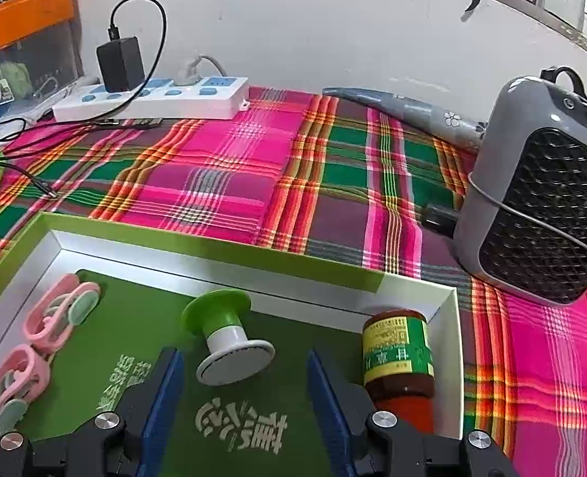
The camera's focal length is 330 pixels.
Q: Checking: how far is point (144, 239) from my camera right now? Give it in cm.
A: around 16.2 centimetres
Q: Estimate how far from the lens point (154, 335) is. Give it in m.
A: around 0.151 metres
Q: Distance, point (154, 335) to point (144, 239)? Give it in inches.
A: around 2.0 inches
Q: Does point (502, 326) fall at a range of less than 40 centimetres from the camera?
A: yes
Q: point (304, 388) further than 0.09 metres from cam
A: yes
